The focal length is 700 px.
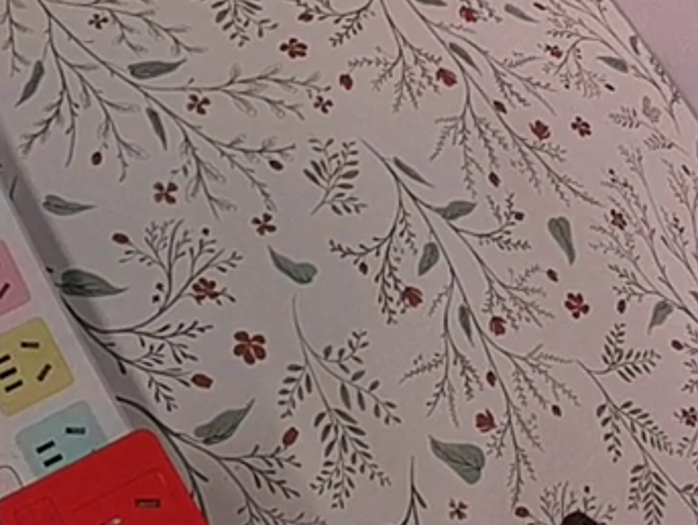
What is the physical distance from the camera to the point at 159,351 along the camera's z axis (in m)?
0.318

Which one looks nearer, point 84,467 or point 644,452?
point 84,467

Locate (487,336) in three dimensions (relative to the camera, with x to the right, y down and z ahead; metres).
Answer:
(0.076, 0.041, 0.377)

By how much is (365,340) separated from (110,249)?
136 millimetres

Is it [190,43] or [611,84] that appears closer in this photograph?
[190,43]

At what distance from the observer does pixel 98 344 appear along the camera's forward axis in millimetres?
308

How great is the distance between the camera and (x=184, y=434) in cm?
30.5

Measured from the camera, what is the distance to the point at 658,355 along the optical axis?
16.20 inches

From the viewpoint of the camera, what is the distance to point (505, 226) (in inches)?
16.27

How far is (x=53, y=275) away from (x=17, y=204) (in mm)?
45

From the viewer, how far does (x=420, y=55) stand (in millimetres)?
453

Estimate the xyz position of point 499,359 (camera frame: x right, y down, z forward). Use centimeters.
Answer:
(8.3, 5.3, 37.4)

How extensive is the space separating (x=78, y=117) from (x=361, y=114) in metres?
0.168

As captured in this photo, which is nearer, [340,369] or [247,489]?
[247,489]

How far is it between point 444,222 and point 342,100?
3.81 inches

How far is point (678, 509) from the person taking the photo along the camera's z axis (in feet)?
1.216

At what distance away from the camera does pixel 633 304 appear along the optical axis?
42.1 centimetres

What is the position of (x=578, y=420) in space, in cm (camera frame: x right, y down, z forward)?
(13.1, 8.9, 37.4)

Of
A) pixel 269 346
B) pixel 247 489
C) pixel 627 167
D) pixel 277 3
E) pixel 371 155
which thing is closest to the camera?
pixel 247 489

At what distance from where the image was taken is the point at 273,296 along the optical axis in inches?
13.70

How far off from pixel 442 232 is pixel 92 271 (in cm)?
19.4

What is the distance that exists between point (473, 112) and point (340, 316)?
0.176 meters

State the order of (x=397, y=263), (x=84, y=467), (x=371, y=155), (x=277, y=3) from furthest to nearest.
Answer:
1. (x=277, y=3)
2. (x=371, y=155)
3. (x=397, y=263)
4. (x=84, y=467)
